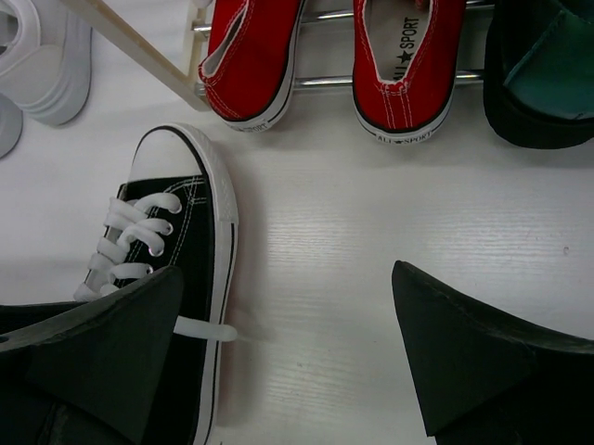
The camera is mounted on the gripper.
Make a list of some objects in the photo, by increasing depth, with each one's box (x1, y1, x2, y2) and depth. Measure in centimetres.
dark green shoe: [484, 0, 594, 148], 18.5 cm
red slip-on shoe: [199, 0, 305, 133], 23.4 cm
red slip-on shoe: [353, 0, 466, 144], 24.1 cm
black canvas sneaker: [75, 124, 239, 445], 26.6 cm
shoe rack: [60, 0, 494, 111], 29.4 cm
white sneaker: [0, 0, 91, 125], 33.5 cm
white sneaker: [0, 95, 22, 158], 38.6 cm

